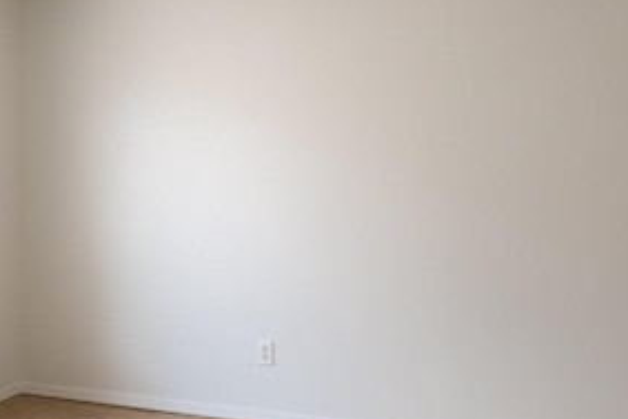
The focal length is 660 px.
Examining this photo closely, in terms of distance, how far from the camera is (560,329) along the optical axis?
3.21 meters

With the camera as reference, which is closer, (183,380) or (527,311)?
(527,311)

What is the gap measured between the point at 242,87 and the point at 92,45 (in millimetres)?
1050

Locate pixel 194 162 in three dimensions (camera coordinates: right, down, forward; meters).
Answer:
(-0.70, -0.27, 3.75)

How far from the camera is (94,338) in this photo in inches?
157

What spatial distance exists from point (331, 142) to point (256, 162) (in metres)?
0.45

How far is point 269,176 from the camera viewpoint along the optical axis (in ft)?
11.8

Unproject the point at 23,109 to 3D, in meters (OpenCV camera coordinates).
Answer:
(-1.86, -0.64, 4.07)

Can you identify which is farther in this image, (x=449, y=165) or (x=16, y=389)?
(x=16, y=389)

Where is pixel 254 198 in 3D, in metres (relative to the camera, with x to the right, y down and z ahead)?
(-0.34, -0.07, 3.65)

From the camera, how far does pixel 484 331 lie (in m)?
3.31

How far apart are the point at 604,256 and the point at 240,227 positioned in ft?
6.06

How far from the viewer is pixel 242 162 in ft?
12.0

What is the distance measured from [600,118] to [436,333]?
1.30 meters

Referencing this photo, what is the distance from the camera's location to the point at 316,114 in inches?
138

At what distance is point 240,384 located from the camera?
372cm

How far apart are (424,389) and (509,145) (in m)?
1.30

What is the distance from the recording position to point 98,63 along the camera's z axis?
12.8ft

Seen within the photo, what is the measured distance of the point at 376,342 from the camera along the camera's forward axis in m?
3.48

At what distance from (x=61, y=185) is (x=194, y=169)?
3.05 feet
